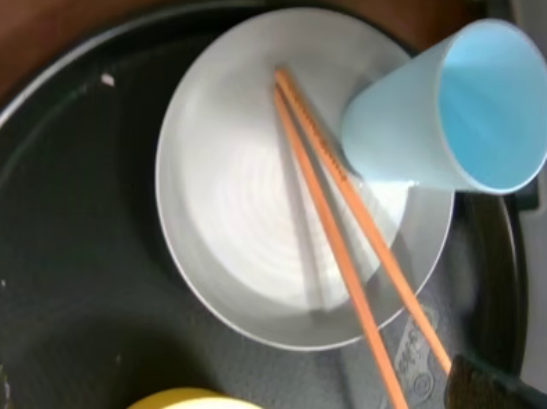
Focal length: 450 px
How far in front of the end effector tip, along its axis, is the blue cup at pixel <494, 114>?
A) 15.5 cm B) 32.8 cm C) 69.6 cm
A
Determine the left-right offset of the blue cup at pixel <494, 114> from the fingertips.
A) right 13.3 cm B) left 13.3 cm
A
